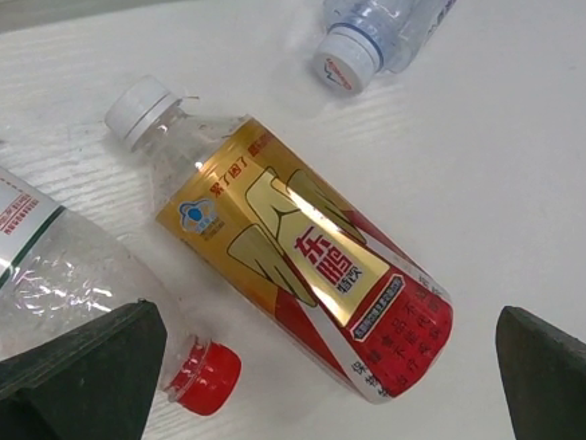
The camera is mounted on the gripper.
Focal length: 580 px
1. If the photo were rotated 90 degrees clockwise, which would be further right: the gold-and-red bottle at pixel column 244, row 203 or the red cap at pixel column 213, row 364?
The gold-and-red bottle.
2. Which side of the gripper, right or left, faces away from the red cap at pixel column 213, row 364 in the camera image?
Right.
